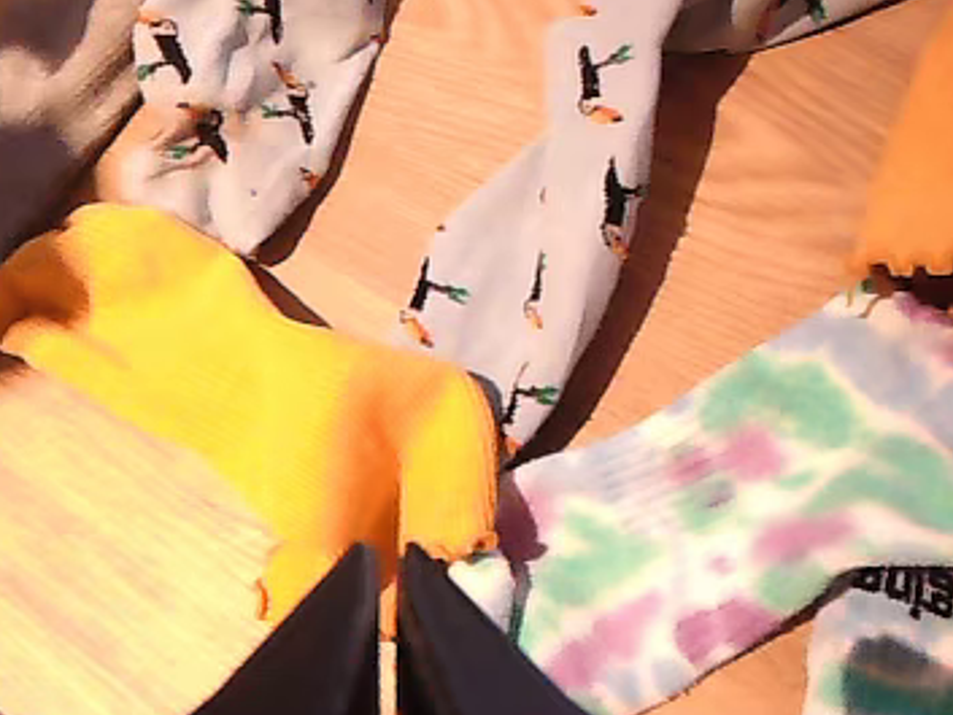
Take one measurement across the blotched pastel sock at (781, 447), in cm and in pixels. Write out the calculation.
Physical size ≈ 7.0 cm
Edges: (742, 356), (837, 577)
Size in pixels = sqrt((837 - 742)^2 + (577 - 356)^2) = 241 px
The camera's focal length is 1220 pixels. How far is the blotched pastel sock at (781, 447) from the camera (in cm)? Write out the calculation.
Distance = focal length * physical size / size in pixels = 1220 * 7.0 / 241 = 35.4 cm
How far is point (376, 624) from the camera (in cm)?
11.4
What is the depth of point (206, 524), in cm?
38.9
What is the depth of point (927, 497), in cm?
31.7
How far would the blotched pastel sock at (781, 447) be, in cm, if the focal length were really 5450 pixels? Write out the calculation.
Distance = focal length * physical size / size in pixels = 5450 * 7.0 / 241 = 158.3 cm
